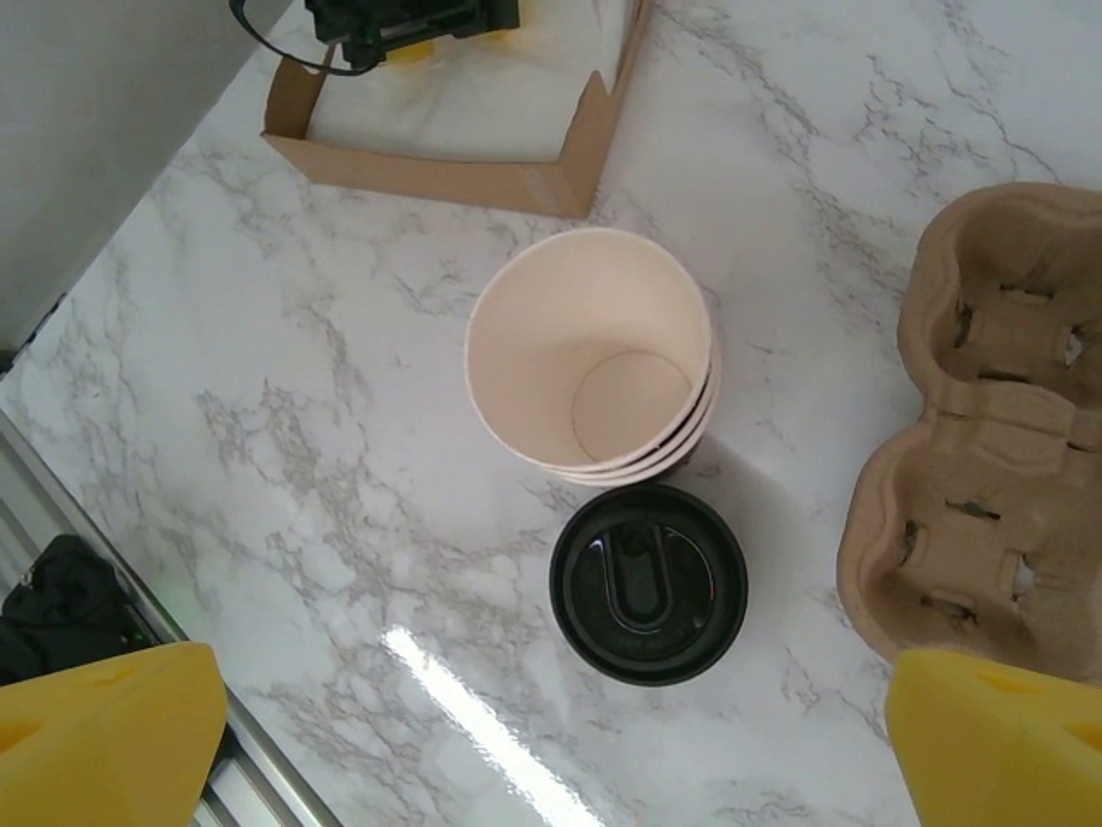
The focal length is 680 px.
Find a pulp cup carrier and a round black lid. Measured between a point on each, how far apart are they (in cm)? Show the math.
Pulp cup carrier: pixel (999, 433), depth: about 27.2 cm
Round black lid: pixel (650, 584), depth: about 29.0 cm
Difference in the image plane: about 15.4 cm
Depth difference = 29.0 - 27.2 = 1.8 cm
Straight-line distance = sqrt(difference in the image plane^2 + depth difference^2) = sqrt(15.4^2 + 1.8^2) = 15.5 cm
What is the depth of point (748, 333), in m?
0.36
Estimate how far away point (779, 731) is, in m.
0.32
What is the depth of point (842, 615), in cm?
32.2
